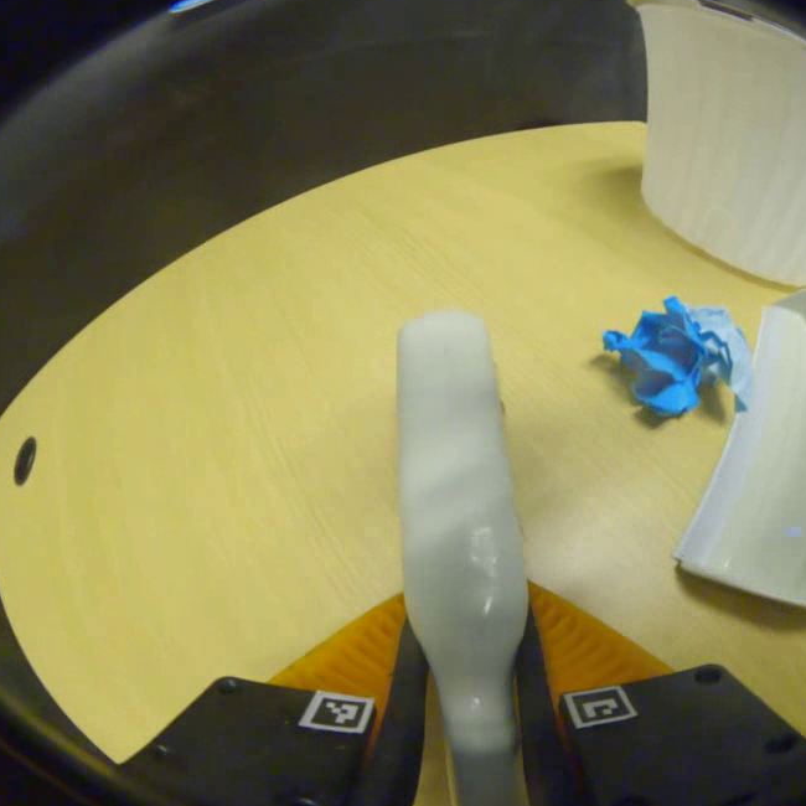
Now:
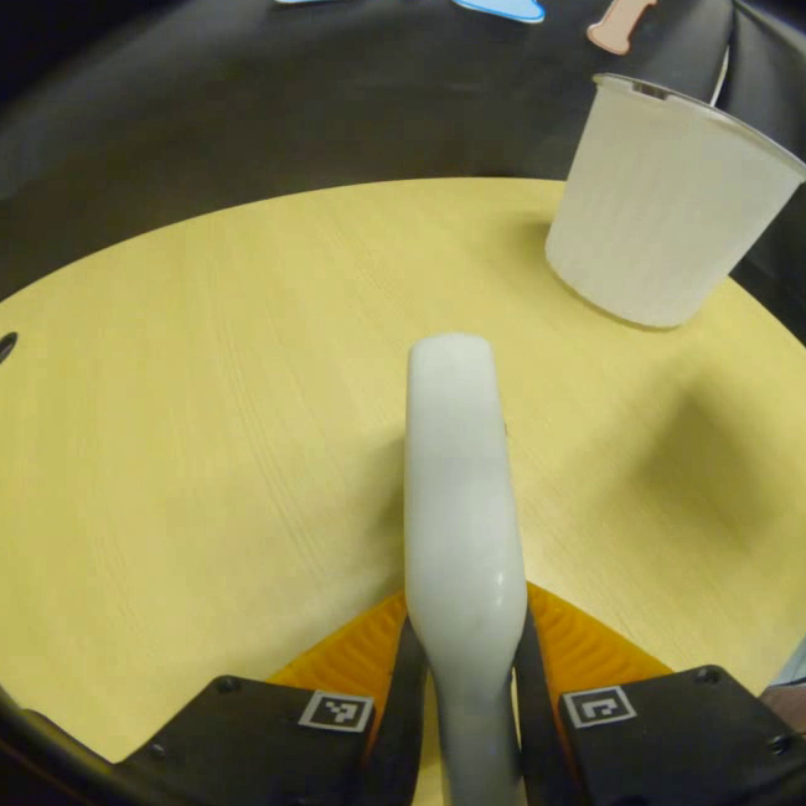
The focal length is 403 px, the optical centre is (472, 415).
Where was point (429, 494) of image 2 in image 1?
moved
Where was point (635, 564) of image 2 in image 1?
hidden
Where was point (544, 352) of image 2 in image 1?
hidden
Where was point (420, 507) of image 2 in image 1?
moved
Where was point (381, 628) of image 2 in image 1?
on the gripper
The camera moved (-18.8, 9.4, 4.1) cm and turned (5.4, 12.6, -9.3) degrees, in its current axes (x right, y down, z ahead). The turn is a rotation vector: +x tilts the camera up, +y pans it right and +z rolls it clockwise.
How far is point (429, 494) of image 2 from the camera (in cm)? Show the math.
Same point in image 1: it moved, so can't triangulate
Depth by eye ≈ 12.7 cm
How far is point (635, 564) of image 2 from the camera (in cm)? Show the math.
Same point in image 1: hidden, so can't triangulate
Depth by eye ≈ 23.4 cm
